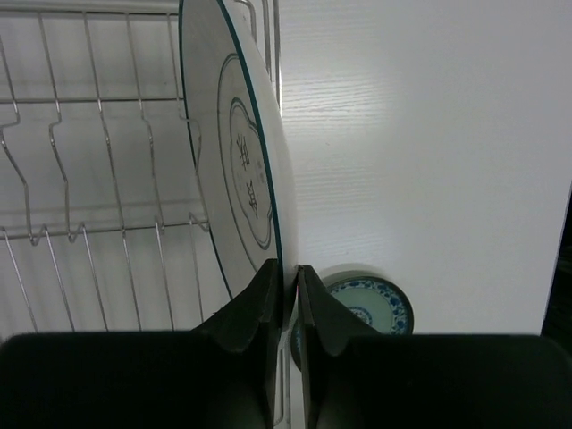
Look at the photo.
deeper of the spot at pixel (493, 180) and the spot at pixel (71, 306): spot at pixel (493, 180)
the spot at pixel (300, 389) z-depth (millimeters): 437
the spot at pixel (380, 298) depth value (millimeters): 415
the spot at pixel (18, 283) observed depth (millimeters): 330
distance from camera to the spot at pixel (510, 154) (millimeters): 394
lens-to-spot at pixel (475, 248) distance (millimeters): 424
